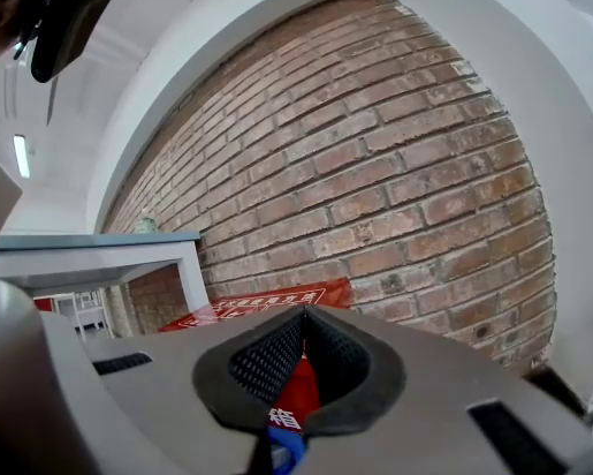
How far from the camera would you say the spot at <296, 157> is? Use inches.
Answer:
15.7 inches
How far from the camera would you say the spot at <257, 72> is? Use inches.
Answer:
17.4 inches
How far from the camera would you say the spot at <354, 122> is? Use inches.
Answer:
13.1 inches
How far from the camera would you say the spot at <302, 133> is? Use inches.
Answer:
15.3 inches
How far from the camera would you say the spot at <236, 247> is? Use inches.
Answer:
19.4 inches
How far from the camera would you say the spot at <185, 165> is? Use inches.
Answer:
23.8 inches
